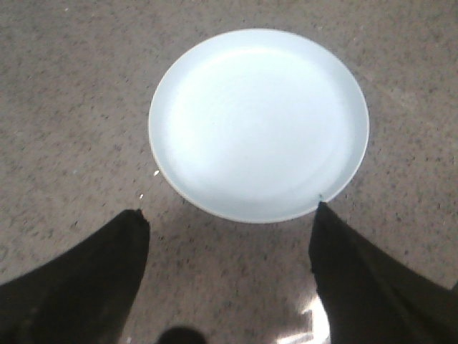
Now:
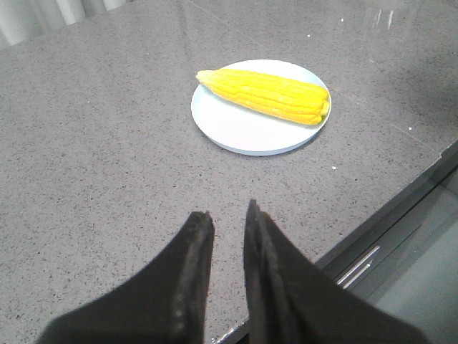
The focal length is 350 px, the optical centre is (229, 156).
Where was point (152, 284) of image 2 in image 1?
on the gripper
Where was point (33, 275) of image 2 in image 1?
out of view
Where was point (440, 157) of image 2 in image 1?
out of view
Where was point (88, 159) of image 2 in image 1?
[5, 233]
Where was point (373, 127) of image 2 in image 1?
[427, 151]
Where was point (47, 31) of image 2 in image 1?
out of view
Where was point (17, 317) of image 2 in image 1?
out of view
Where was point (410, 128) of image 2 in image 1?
out of view
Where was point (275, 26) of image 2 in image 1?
out of view
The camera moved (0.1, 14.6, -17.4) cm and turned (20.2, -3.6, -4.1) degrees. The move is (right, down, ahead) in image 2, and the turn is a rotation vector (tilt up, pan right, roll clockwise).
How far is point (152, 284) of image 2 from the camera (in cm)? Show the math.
Same point in image 1: it moves with the camera, so can't triangulate
Estimated depth ≈ 7.3 cm
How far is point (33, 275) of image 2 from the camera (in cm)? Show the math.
Same point in image 1: out of view, so can't triangulate
Estimated depth ≈ 34.2 cm
